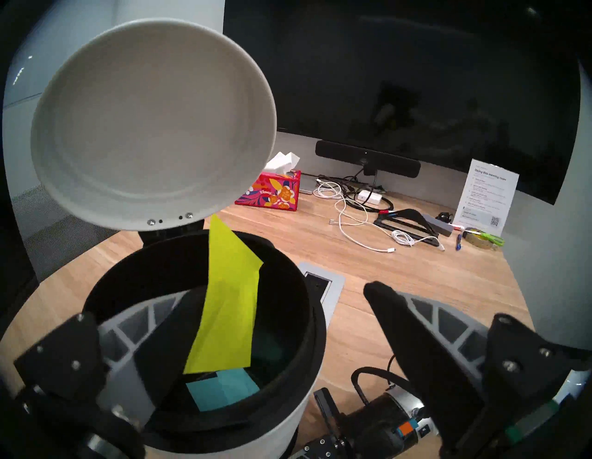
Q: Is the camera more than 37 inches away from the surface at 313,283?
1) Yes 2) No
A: 2
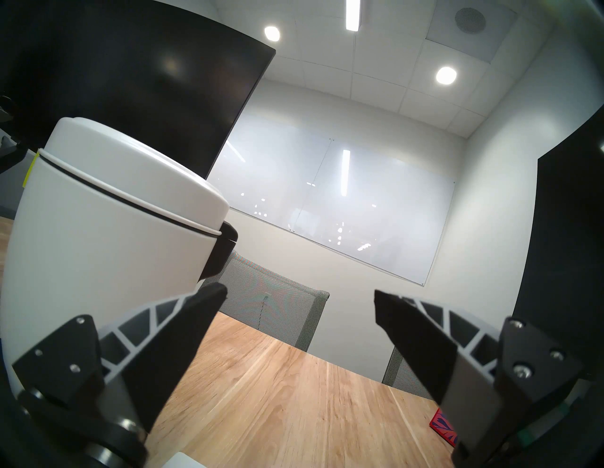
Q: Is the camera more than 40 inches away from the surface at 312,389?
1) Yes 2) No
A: 2
